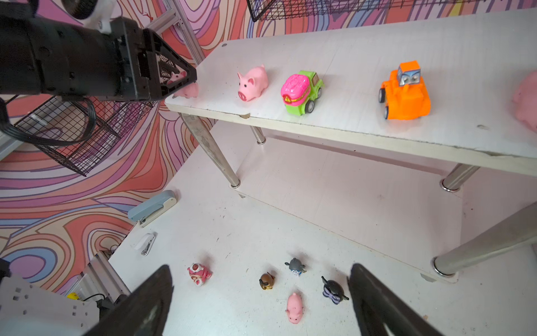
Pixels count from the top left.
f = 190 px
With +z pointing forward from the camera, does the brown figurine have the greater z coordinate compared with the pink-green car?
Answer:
yes
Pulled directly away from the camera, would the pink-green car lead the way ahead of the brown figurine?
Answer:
no
